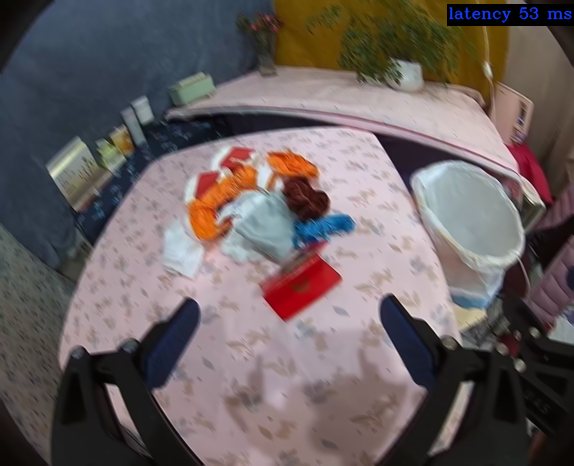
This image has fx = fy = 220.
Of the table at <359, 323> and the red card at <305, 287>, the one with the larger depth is the red card.
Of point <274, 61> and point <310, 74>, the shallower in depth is point <310, 74>.
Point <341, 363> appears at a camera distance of 20 centimetres.
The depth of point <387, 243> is 28 centimetres.
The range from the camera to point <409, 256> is 27 centimetres.
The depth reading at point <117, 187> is 57 centimetres.
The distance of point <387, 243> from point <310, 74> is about 105 centimetres.
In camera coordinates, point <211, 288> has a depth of 28 centimetres.
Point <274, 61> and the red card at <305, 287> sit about 141 centimetres from each other.
